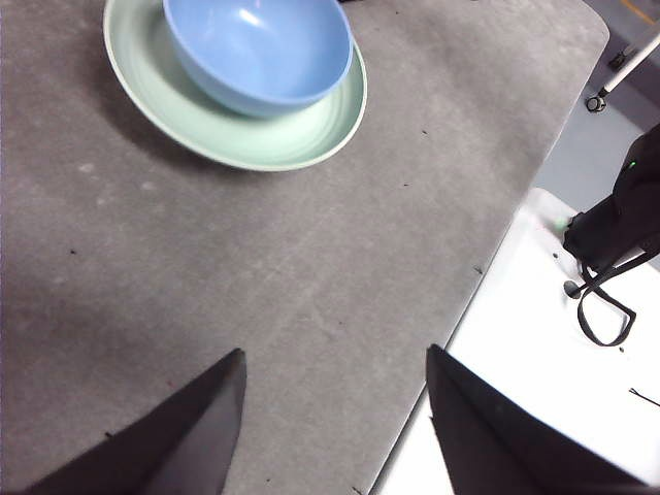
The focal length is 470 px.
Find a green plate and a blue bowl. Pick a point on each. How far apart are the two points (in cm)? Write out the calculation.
Green plate: at (258, 145), depth ≈ 40.3 cm
Blue bowl: at (258, 52), depth ≈ 42.4 cm
Gap across the image ≈ 8.9 cm
Depth gap = 42.4 − 40.3 = 2.1 cm
Total distance = √(gap across the image² + depth gap²) = √(8.9² + 2.1²) = 9.1 cm
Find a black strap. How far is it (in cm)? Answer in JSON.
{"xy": [621, 305], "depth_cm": 46.7}
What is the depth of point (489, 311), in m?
0.41
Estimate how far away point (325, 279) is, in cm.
37.3
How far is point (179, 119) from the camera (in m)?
0.39
